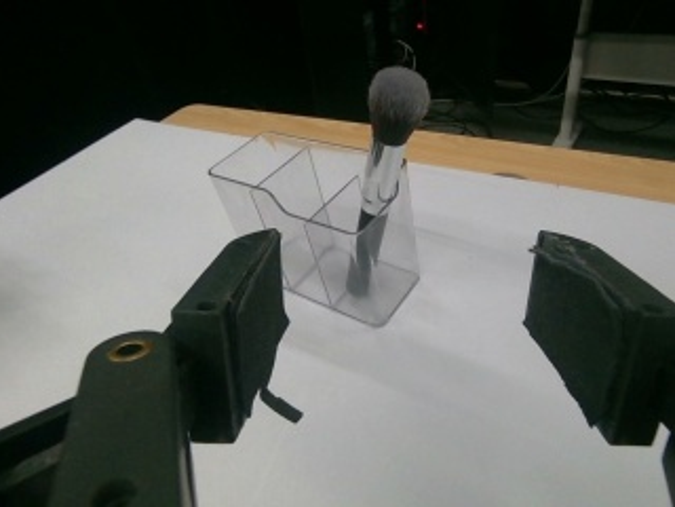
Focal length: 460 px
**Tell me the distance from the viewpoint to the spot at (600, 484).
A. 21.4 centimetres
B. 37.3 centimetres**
A. 21.4 centimetres

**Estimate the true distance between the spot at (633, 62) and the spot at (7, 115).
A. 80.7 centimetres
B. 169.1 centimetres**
B. 169.1 centimetres

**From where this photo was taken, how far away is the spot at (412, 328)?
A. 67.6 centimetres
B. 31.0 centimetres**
B. 31.0 centimetres

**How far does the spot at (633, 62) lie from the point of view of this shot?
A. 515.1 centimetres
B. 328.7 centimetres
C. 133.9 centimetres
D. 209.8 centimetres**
C. 133.9 centimetres

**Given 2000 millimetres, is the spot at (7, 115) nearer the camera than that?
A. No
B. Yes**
B. Yes

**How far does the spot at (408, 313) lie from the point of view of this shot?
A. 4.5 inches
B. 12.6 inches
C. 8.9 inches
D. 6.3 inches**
B. 12.6 inches

